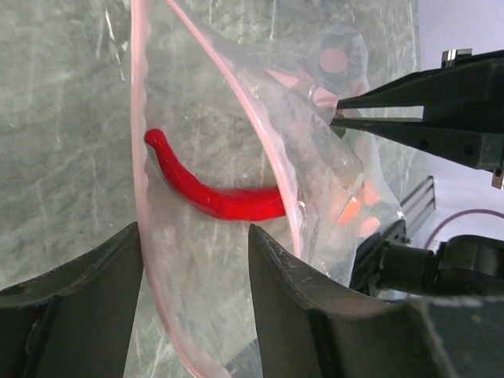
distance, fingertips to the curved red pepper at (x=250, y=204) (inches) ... 4.7
